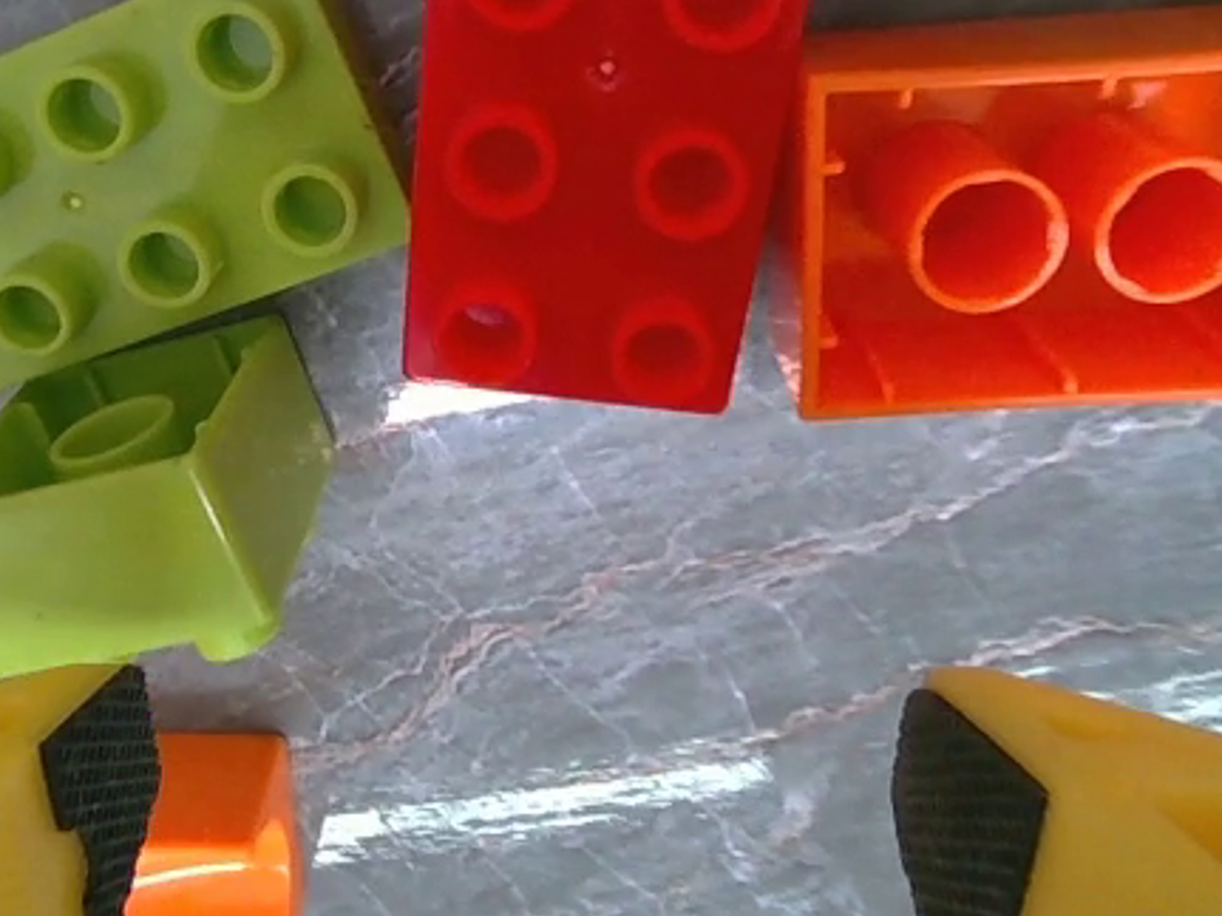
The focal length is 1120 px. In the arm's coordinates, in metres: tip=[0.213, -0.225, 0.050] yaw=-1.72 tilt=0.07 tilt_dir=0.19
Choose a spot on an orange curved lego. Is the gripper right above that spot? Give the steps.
Orange curved lego: pixel (219, 877)
Spot straight below the gripper: (534, 466)
Error right in the image ≈ -0.042 m
Error up in the image ≈ -0.055 m
Image right, in the arm's axes = (cos(yaw), sin(yaw)) = (cos(-1.72), sin(-1.72)) = (-0.149, -0.989)
Image up, in the arm's axes = (-sin(yaw), cos(yaw)) = (0.989, -0.149)
Move = error right × image right + error up × image up = -0.042 × (-0.149, -0.989) + (-0.055) × (0.989, -0.149) = (-0.048, 0.050) m
Goal = tip + move = (0.213, -0.225) + (-0.048, 0.050) = (0.165, -0.175) m
Distance to move = √((-0.048)² + 0.050²) = 0.069 m
Lined up (within 0.02 m)? 0.069 ≥ 0.02, so no
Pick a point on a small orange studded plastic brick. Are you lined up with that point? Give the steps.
Small orange studded plastic brick: pixel (1064, 205)
Spot straight below the gripper: (534, 466)
Error right in the image ≈ 0.048 m
Error up in the image ≈ 0.038 m
Image right, in the arm's axes = (cos(yaw), sin(yaw)) = (cos(-1.72), sin(-1.72)) = (-0.149, -0.989)
Image up, in the arm's axes = (-sin(yaw), cos(yaw)) = (0.989, -0.149)
Move = error right × image right + error up × image up = 0.048 × (-0.149, -0.989) + 0.038 × (0.989, -0.149) = (0.030, -0.053) m
Goal = tip + move = (0.213, -0.225) + (0.030, -0.053) = (0.243, -0.278) m
Distance to move = √(0.030² + (-0.053)²) = 0.061 m
Lined up (within 0.02 m)? 0.061 ≥ 0.02, so no
